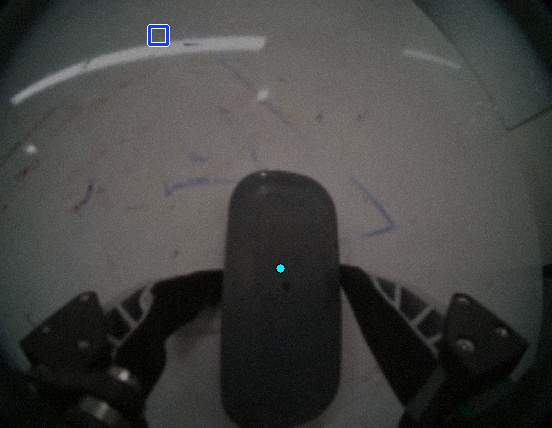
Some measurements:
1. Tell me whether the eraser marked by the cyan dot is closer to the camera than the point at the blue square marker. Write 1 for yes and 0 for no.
1
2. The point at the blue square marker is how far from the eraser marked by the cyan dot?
Approx. 0.184 meters
